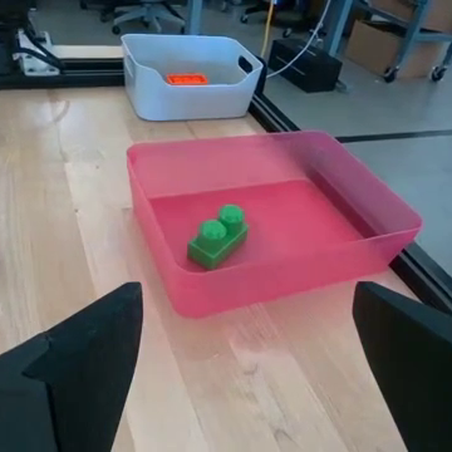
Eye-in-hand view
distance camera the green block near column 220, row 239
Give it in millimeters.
366 mm
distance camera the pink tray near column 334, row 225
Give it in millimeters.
455 mm
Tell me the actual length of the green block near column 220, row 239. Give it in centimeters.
6.3 cm
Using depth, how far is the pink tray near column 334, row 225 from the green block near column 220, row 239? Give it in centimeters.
15.8 cm
